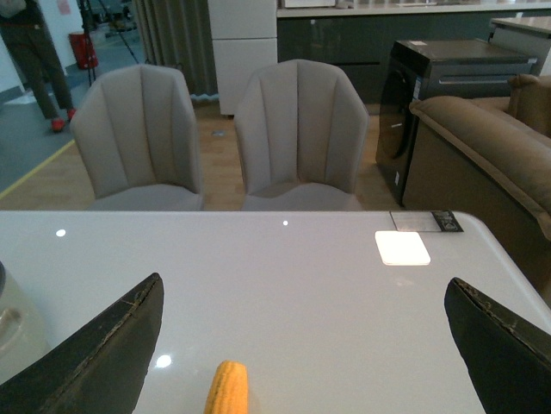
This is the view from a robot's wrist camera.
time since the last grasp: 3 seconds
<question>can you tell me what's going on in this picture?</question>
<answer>a gripper with two dark fingers is over a glossy white table with a yellow-orange corn-like item on it, with two grey chairs, a brown sofa and a kitchen-like area behind.</answer>
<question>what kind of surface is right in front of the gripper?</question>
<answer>a shiny white tabletop</answer>
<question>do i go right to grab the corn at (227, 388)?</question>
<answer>no</answer>
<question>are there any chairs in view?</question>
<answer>yes, there are</answer>
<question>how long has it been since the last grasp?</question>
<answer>it's been 3 seconds since the last grasp.</answer>
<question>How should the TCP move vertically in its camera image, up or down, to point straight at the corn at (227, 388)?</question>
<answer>down</answer>
